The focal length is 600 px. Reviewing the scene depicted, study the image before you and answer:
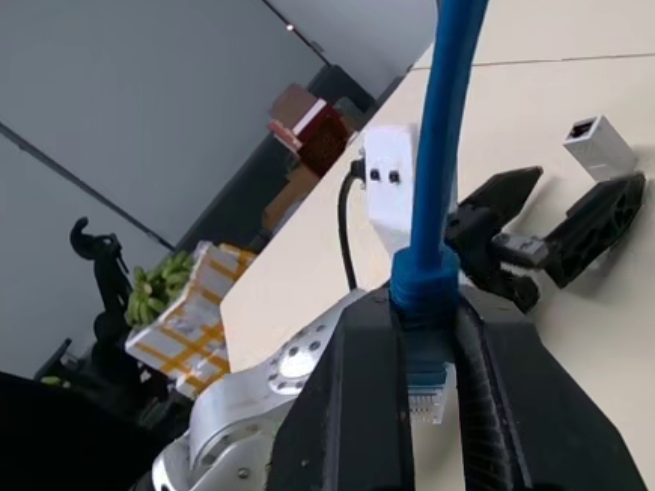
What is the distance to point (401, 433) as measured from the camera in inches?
2.44

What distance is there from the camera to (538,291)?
0.284 meters

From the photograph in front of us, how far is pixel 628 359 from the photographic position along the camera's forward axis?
242 mm

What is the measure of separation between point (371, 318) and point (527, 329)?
2.1 centimetres

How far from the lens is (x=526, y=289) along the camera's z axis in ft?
0.930

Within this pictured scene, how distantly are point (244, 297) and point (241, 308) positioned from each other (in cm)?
1.9

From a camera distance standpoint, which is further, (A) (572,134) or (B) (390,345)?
(A) (572,134)

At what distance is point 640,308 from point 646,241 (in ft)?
0.128

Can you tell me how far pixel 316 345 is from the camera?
0.263 metres

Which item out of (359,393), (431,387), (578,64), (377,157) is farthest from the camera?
(578,64)

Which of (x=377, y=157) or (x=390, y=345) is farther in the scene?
(x=377, y=157)

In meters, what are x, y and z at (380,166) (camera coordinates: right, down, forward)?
(0.025, -0.036, 0.274)

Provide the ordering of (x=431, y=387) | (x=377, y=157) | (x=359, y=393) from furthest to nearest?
(x=377, y=157) > (x=431, y=387) > (x=359, y=393)

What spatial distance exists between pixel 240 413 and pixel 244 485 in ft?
0.099

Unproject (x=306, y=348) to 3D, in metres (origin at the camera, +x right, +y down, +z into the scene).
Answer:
(-0.009, 0.046, 0.263)

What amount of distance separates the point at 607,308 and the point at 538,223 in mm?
83

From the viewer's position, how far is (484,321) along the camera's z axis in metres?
0.078

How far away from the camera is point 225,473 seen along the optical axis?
0.243 metres

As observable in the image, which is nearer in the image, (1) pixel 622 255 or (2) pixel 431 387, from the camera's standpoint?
(2) pixel 431 387

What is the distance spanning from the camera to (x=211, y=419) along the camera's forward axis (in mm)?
251

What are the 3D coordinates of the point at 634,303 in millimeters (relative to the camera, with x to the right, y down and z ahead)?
(138, 26, 257)

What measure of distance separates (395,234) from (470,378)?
196mm

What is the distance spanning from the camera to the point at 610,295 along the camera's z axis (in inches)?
10.68
